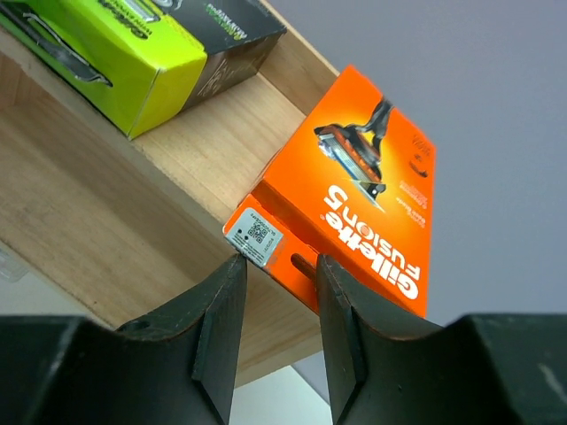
[request] Based on this wrist cam shot, is the orange box at (345, 192) left of where the TCP is now? True or false?
[reply] False
[request] Along the line the hand is pointing, how far ahead of the fingertips does the orange box at (345, 192) lie, in metres?
[reply] ~0.041 m
